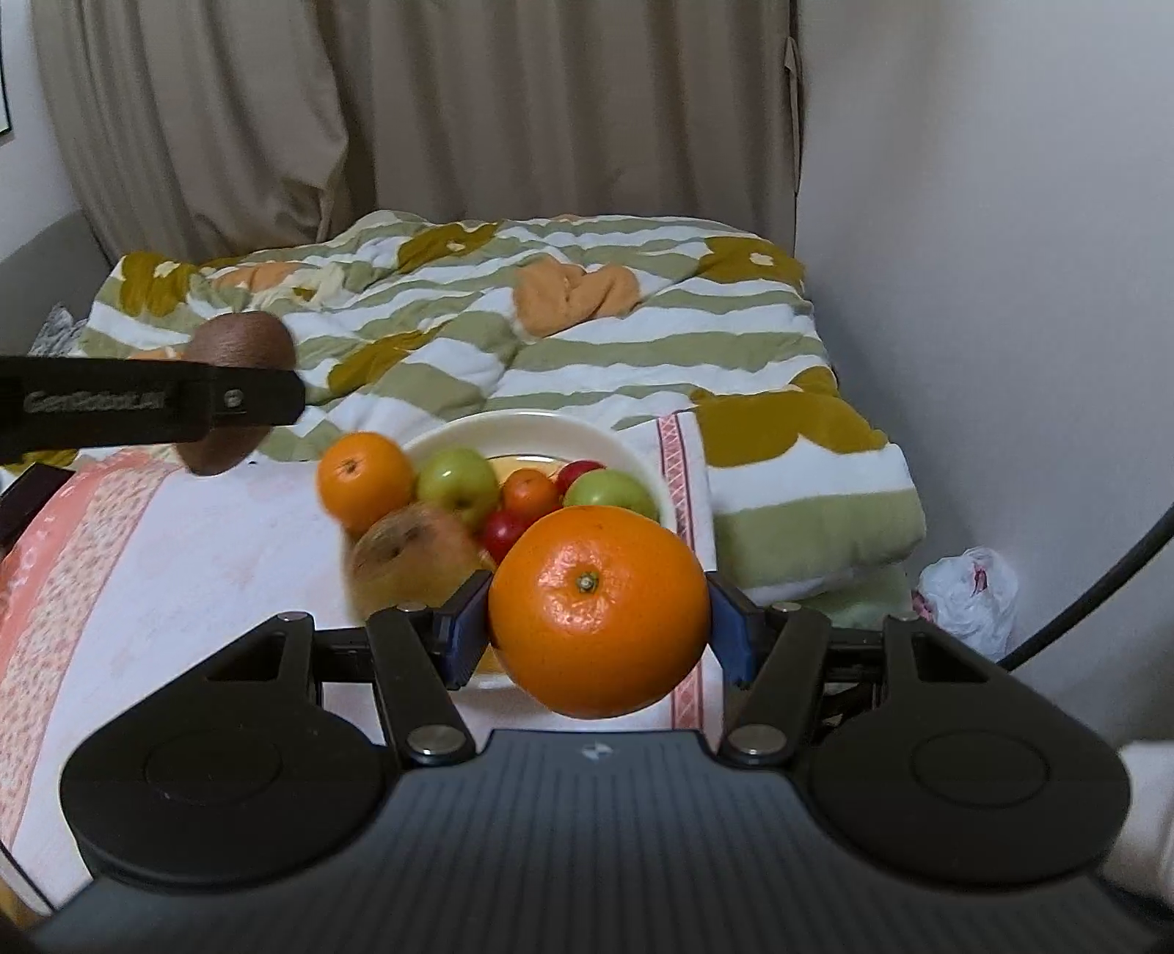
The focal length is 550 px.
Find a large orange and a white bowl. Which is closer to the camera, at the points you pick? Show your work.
Large orange: at (601, 597), depth ~ 10.7 cm
White bowl: at (556, 435), depth ~ 37.5 cm
Compare the depths: 10.7 < 37.5
Closer: large orange
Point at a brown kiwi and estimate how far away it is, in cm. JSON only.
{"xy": [242, 339], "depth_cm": 15.5}
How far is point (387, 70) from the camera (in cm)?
102.6
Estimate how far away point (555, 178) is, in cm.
129.1
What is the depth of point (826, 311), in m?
1.102
